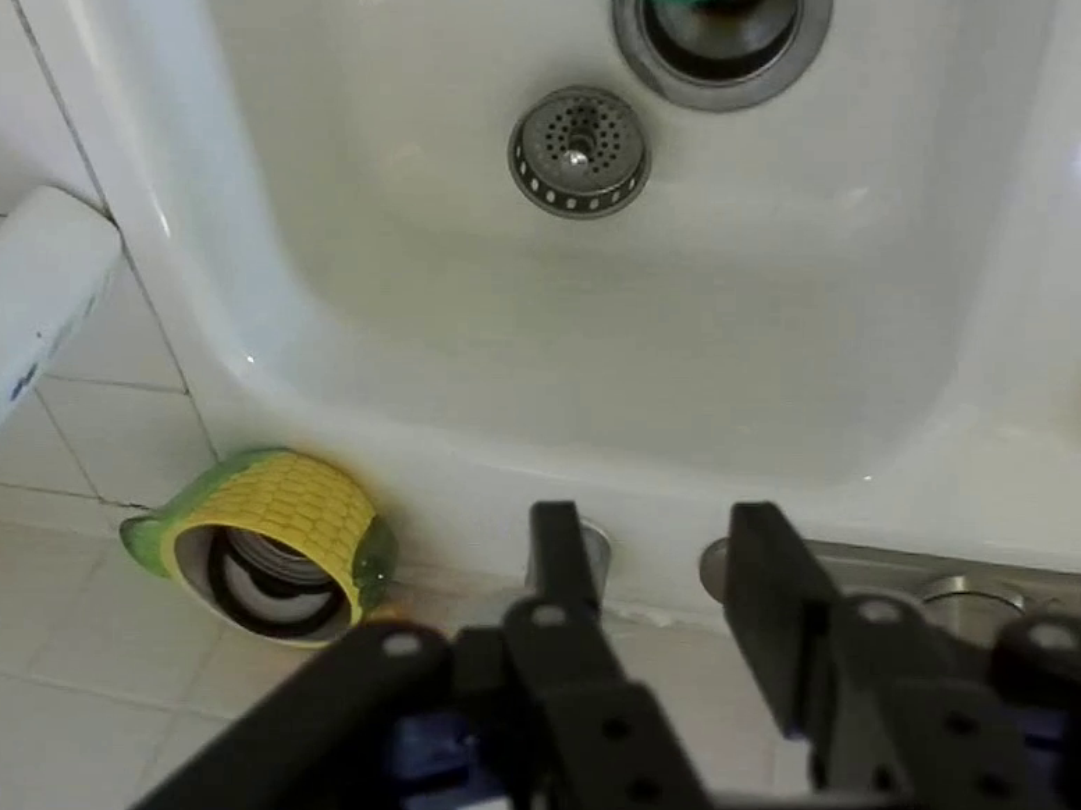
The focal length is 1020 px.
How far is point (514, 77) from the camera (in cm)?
58.2
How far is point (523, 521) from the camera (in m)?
0.56
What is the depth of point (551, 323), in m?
0.59
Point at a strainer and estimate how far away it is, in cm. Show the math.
Position in the image: (576, 152)
Edges: (513, 178), (641, 130)
Apparent span = √((641 − 513)² + (178 − 130)²) = 137 px
True span ≈ 7.7 cm
Distance = focal length × true span / apparent span = 1020 × 7.7 / 137 = 57.3 cm
